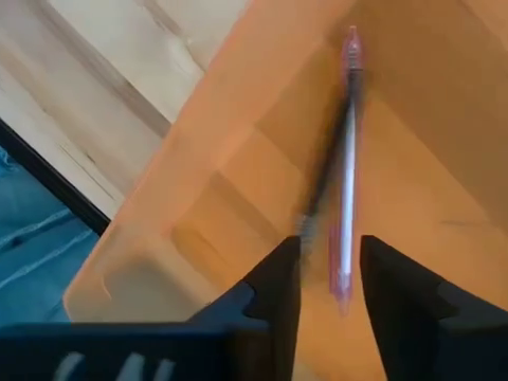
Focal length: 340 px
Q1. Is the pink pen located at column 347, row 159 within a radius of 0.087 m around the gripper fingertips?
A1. Yes

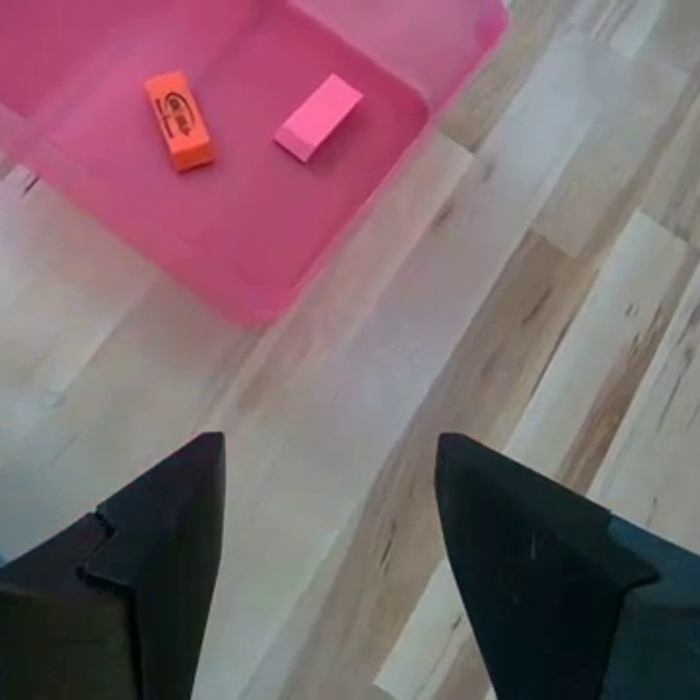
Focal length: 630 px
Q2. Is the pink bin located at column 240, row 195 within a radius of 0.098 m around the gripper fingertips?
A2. No

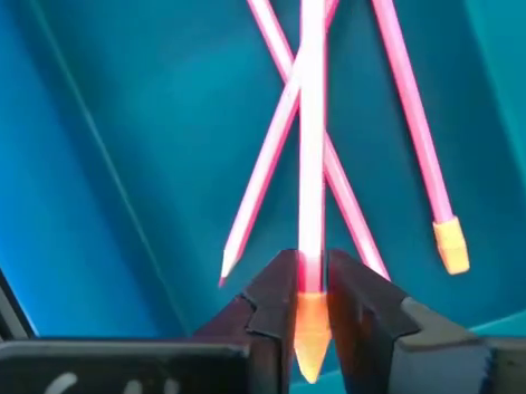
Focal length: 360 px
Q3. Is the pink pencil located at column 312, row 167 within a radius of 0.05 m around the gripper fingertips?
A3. Yes

